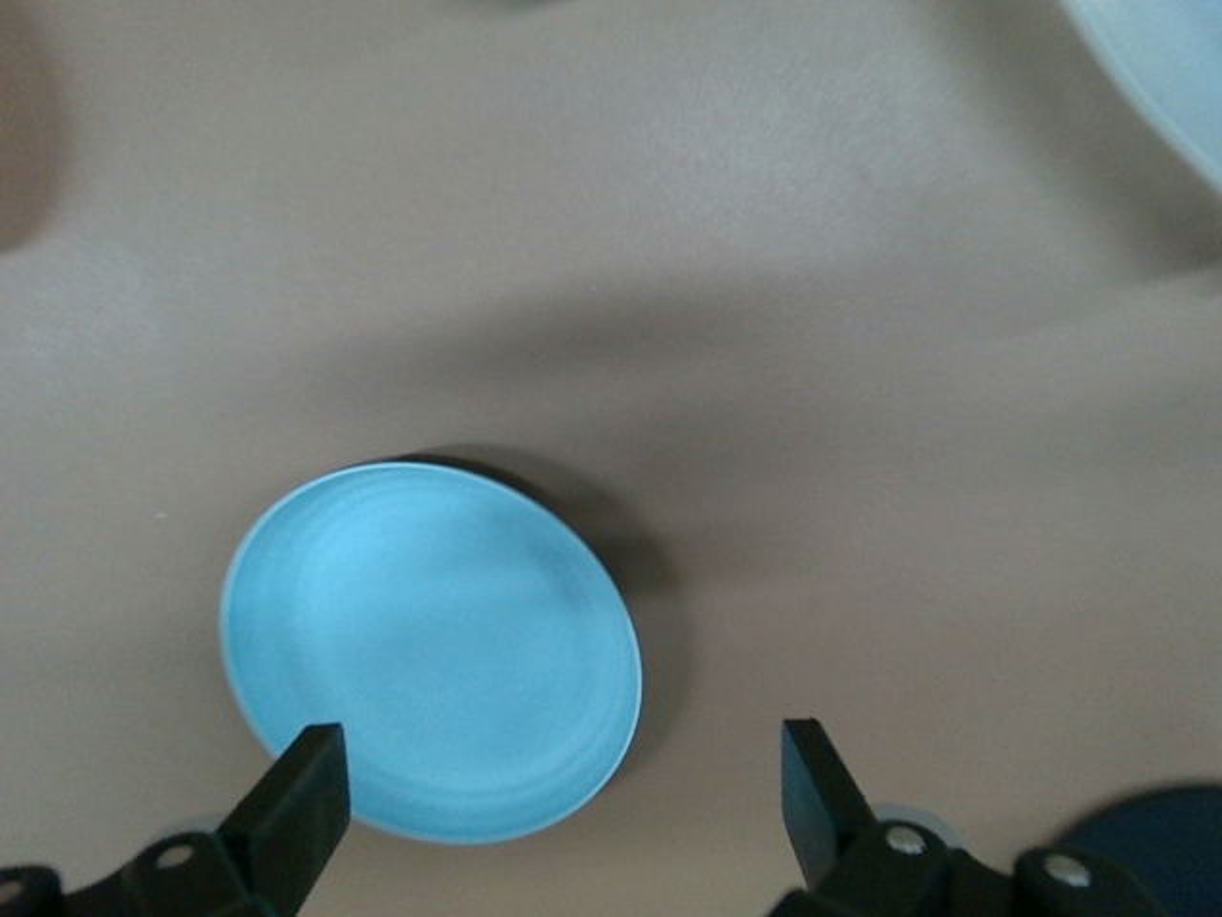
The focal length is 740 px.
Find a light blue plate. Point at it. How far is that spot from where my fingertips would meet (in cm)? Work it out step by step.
Where the fingertips would meet: at (567, 730), depth ≈ 16.4 cm
Light blue plate: at (409, 602), depth ≈ 35.5 cm
Ahead = object depth − fingertip depth = 35.5 − 16.4 = 19.1 cm
Right of the fingertips ≈ -8.8 cm
Down from the fingertips ≈ 0.8 cm
Straight-line distance = √(ahead² + right² + down²) = √(19.1² + (-8.8)² + 0.8²) = 21.0 cm
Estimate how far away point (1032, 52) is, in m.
0.258
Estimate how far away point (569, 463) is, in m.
0.327
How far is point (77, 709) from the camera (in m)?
0.406
